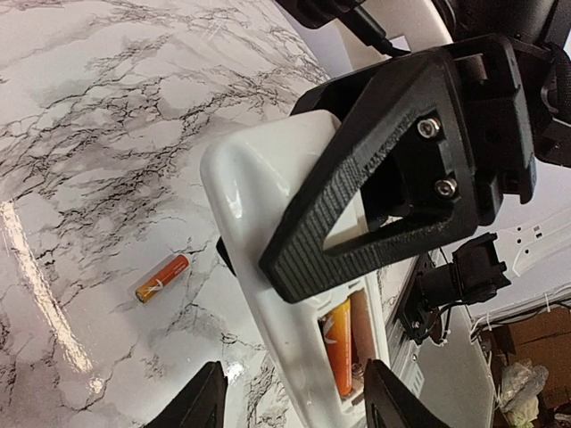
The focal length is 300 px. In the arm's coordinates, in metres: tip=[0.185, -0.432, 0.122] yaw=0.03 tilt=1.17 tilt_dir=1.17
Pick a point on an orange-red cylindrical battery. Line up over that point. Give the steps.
Orange-red cylindrical battery: at (171, 271)
Going straight down, the gripper lands at: (294, 376)
Offset right in the image: about -0.012 m
Offset up in the image: about 0.067 m
Image right, in the arm's axes = (cos(yaw), sin(yaw)) = (cos(0.03), sin(0.03)) = (1.000, 0.030)
Image up, in the arm's axes = (-sin(yaw), cos(yaw)) = (-0.030, 1.000)
Move = offset right * image right + offset up * image up = -0.012 * (1.000, 0.030) + 0.067 * (-0.030, 1.000) = (-0.014, 0.067) m
New position = tip + move = (0.185, -0.432) + (-0.014, 0.067) = (0.171, -0.365) m
Length of the move = sqrt((-0.014)^2 + 0.067^2) = 0.068 m
Already lined up (within 0.02 m)? 0.068 >= 0.02, so no
